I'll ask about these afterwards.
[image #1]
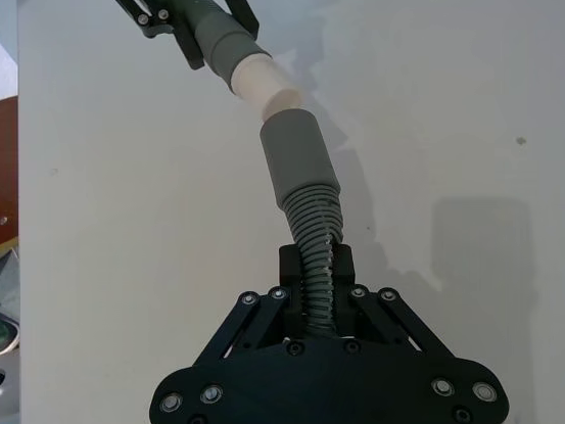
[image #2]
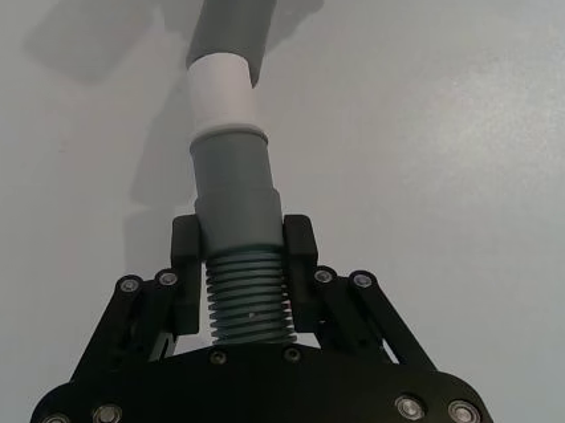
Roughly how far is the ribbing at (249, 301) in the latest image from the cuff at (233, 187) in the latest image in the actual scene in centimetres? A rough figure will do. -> 4
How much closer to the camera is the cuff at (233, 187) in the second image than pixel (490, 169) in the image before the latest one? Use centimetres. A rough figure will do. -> 9
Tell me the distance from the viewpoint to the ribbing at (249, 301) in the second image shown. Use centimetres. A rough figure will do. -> 16
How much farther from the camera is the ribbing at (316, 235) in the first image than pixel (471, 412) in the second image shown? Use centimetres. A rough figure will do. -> 5
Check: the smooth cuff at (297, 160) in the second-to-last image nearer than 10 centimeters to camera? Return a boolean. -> false
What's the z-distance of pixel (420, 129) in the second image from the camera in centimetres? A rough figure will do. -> 26
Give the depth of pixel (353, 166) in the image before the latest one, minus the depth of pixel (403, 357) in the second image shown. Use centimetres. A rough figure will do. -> 15
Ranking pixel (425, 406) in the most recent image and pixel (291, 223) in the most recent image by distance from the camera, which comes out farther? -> pixel (291, 223) in the most recent image
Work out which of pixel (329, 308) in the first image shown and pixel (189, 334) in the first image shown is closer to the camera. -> pixel (329, 308) in the first image shown
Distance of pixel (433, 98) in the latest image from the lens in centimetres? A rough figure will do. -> 27
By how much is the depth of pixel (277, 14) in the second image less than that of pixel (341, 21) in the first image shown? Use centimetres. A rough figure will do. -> 11
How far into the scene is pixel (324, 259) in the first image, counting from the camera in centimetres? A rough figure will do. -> 16
